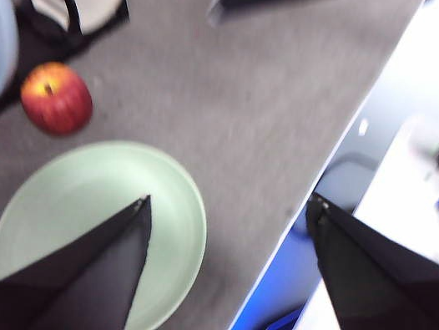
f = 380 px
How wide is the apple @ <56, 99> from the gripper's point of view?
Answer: The apple @ <56, 99> measures 2.7 inches across.
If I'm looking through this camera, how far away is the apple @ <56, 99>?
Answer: From the lens, the apple @ <56, 99> is about 16.0 inches away.
